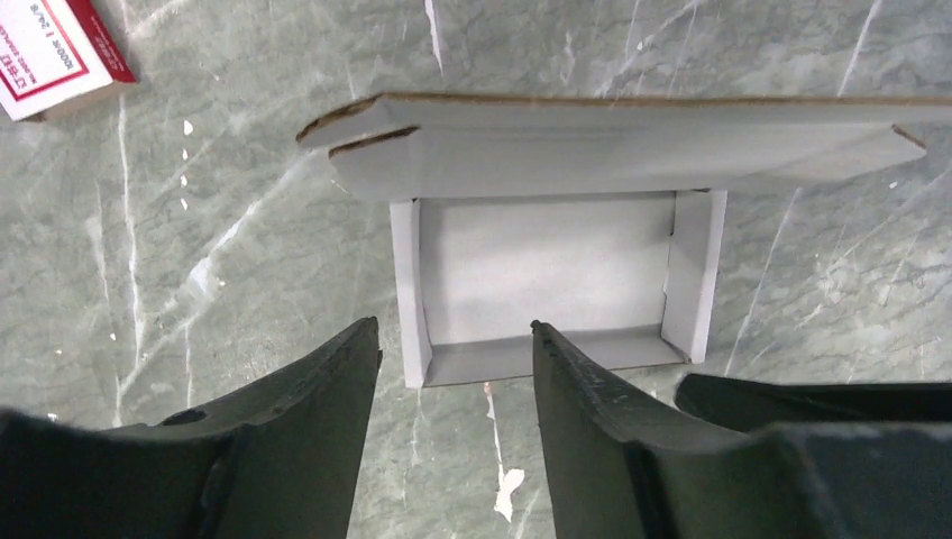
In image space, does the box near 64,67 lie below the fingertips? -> no
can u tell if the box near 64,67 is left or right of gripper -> left
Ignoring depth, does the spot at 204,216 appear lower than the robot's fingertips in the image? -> no
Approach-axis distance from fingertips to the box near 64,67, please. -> 3 inches
